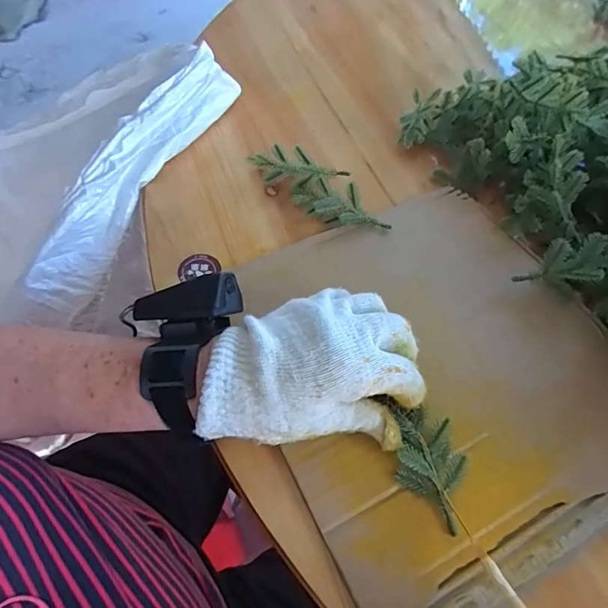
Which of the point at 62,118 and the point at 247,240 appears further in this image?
the point at 62,118

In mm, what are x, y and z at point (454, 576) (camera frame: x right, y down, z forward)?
(86, 156, 249)

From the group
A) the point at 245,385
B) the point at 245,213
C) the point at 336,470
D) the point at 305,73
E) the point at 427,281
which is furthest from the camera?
the point at 305,73

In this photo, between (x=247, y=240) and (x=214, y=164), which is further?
(x=214, y=164)

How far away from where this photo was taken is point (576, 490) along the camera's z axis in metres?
0.27

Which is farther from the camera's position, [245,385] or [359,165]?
[359,165]

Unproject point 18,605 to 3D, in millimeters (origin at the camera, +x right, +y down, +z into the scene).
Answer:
(-128, 136, 197)

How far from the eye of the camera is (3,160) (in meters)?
0.54

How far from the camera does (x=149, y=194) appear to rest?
0.40 metres

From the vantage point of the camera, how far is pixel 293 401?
0.24 meters

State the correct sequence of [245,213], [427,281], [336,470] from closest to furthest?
1. [336,470]
2. [427,281]
3. [245,213]

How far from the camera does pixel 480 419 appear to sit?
0.961ft

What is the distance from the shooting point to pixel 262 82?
0.49m

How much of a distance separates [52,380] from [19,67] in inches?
76.32

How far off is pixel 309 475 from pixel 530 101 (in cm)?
37.8

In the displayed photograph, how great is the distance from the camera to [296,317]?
266 mm

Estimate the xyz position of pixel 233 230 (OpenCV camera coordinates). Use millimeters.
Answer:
(-63, -65, 390)

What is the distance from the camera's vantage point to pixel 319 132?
1.503 ft

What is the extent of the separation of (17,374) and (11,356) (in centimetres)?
1.2

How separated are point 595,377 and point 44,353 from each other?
1.202 ft

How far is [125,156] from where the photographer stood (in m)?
0.38

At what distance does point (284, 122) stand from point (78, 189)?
219mm

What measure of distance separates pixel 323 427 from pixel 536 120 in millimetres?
330
